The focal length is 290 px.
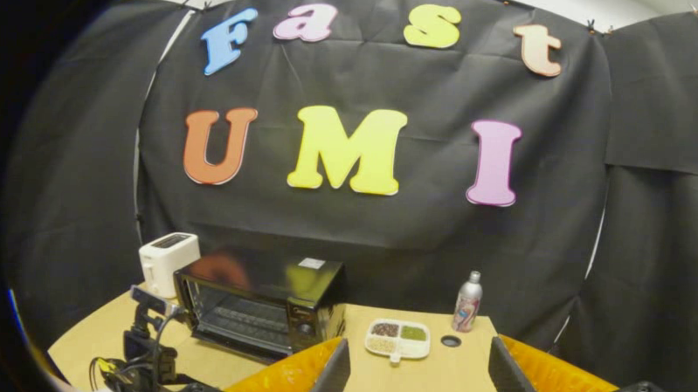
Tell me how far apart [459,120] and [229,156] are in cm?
73.1

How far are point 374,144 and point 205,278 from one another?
0.604 m

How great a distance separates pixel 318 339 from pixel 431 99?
2.538 feet

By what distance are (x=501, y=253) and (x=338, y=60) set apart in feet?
2.909

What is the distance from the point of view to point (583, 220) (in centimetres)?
64.6

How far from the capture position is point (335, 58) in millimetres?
849

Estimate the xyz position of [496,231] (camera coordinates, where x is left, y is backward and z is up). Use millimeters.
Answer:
(-432, -733, -113)

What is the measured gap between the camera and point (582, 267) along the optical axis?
0.644m

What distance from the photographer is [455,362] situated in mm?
474

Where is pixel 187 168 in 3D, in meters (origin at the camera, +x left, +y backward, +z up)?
(0.603, -0.897, 0.138)

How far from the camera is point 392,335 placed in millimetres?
589

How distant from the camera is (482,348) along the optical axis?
20.02 inches

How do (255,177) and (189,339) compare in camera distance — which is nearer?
(189,339)

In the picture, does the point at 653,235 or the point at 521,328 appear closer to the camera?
the point at 653,235

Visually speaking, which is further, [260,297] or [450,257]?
[450,257]

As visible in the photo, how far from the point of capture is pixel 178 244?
2.431 feet

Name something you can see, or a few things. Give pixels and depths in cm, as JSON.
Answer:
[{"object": "divided snack dish", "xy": [397, 339], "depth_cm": 57.2}]

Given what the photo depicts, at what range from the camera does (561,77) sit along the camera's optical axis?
663 mm
